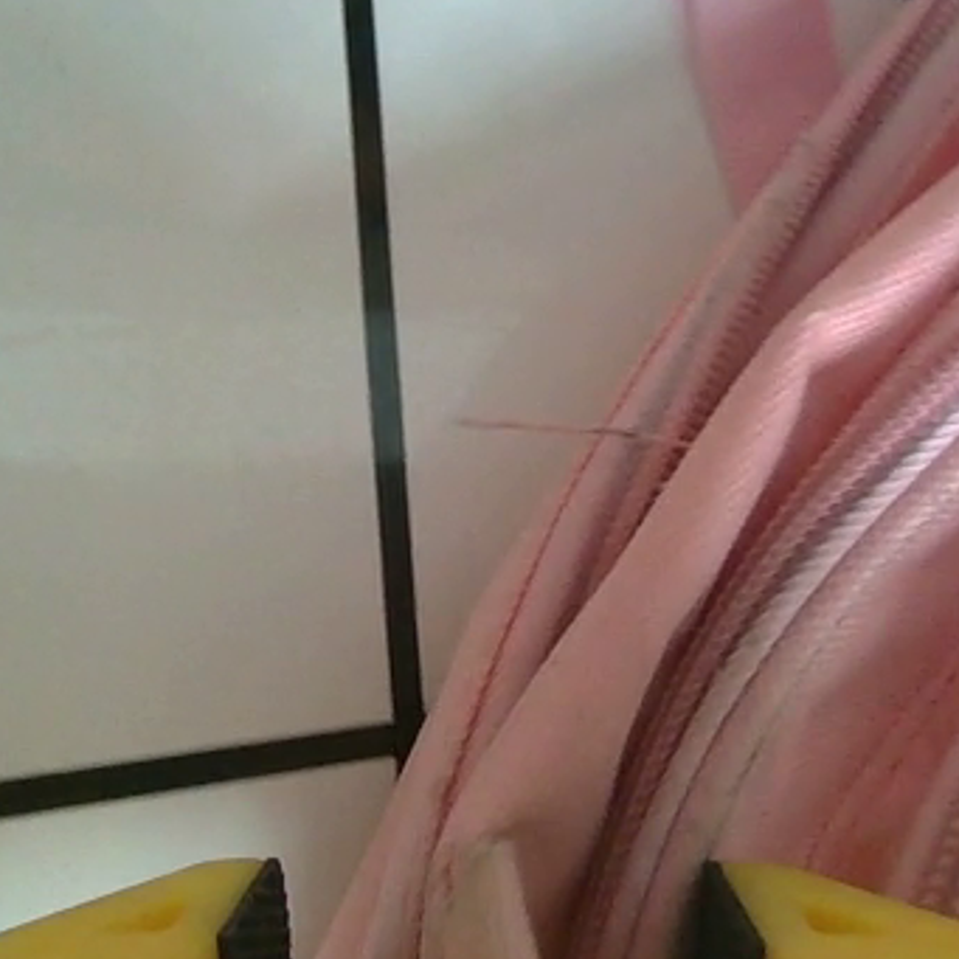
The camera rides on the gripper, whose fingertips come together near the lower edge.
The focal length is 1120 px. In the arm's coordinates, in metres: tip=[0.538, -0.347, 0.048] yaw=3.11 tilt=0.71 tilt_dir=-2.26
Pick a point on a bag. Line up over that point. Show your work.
Bag: pixel (932, 392)
Where the gripper would land: (492, 915)
Offset right in the image ≈ 0.034 m
Offset up in the image ≈ 0.045 m
Image right, in the arm's axes = (cos(yaw), sin(yaw)) = (cos(3.11), sin(3.11)) = (-1.000, 0.032)
Image up, in the arm's axes = (-sin(yaw), cos(yaw)) = (-0.032, -1.000)
Move = offset right × image right + offset up × image up = 0.034 × (-1.000, 0.032) + 0.045 × (-0.032, -1.000) = (-0.035, -0.044) m
Goal = tip + move = (0.538, -0.347) + (-0.035, -0.044) = (0.503, -0.391) m
Length of the move = √((-0.035)² + (-0.044)²) = 0.056 m
Lined up already (within 0.02 m)? 0.056 ≥ 0.02, so no
